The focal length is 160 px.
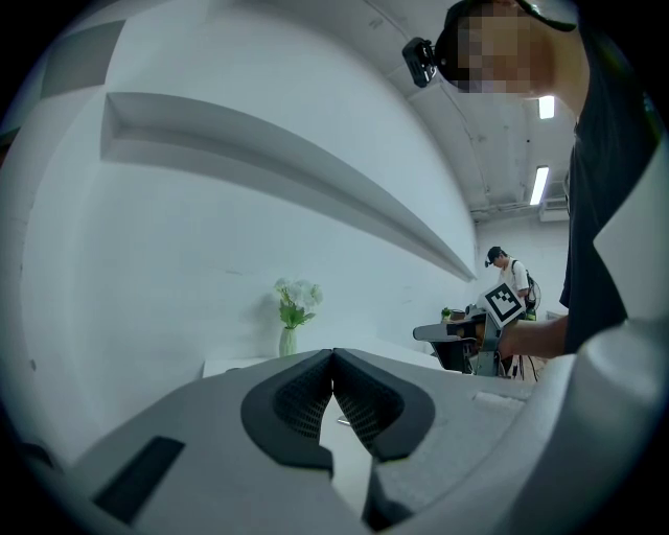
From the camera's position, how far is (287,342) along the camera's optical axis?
0.46 m

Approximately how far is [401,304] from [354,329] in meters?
0.45

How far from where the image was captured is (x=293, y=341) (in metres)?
0.47

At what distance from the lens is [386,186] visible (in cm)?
66.6

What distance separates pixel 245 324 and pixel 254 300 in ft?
0.28

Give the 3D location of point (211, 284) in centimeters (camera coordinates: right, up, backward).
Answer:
(-36.4, -4.8, -39.9)

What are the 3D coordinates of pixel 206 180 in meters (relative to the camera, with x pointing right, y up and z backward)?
(-0.404, 0.280, -0.380)

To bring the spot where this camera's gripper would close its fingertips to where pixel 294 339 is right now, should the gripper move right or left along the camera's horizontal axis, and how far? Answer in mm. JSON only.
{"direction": "left", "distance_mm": 137}

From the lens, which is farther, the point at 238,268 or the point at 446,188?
the point at 446,188

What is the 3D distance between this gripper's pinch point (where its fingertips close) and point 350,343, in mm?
688

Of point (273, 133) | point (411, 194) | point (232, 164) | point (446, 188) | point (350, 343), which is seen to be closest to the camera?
point (273, 133)

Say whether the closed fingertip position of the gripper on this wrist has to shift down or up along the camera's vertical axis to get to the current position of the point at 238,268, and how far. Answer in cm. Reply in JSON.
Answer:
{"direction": "up", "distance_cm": 5.5}

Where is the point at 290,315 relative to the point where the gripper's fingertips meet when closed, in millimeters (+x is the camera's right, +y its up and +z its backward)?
(-141, -86, -343)

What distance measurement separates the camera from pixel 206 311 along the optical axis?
385mm

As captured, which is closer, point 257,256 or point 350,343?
point 257,256

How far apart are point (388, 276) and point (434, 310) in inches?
36.60

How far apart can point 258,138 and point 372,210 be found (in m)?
0.65

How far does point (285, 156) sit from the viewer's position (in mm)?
501

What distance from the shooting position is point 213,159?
1.268 feet

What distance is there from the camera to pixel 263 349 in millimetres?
484

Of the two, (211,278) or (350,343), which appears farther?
(350,343)

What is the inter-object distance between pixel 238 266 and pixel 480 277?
4529 mm

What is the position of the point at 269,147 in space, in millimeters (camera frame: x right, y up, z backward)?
(-230, 425, -453)

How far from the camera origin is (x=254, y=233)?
1.574 feet

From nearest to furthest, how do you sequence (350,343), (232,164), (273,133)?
(273,133) → (232,164) → (350,343)

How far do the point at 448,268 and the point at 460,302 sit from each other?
1007mm

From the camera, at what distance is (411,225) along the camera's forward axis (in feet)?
3.22
